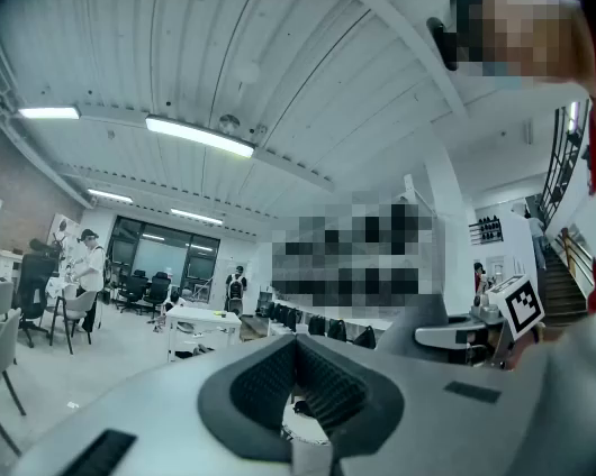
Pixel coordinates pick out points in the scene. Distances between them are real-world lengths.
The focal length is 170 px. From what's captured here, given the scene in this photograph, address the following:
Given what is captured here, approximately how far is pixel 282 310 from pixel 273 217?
8.646 feet

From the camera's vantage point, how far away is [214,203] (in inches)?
137.40

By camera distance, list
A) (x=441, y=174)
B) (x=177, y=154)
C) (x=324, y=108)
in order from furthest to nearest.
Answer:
(x=177, y=154), (x=324, y=108), (x=441, y=174)

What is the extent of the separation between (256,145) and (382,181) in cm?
185.0

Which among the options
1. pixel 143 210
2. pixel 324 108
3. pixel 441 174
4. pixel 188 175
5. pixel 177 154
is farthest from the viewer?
pixel 143 210

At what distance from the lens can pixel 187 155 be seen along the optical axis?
7.167 feet

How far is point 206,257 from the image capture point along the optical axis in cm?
463.1

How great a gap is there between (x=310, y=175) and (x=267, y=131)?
0.869 m

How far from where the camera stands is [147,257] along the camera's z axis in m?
3.812

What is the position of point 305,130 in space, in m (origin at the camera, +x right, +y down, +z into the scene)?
(0.089, -1.233, 1.794)

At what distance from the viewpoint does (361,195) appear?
260.4 cm

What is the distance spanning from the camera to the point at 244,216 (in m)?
3.820

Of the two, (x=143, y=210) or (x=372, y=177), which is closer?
(x=372, y=177)

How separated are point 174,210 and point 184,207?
634 mm

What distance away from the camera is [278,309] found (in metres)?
2.073

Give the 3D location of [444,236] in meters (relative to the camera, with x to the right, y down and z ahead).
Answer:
(1.222, -0.036, 1.175)

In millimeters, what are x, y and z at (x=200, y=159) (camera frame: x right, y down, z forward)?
(-1479, -1231, 2299)

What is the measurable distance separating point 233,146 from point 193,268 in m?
4.108

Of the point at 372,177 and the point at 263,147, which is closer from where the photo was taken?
the point at 263,147

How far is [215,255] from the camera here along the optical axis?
15.631ft

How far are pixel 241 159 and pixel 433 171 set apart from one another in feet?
7.787

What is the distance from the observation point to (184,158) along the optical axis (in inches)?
88.68
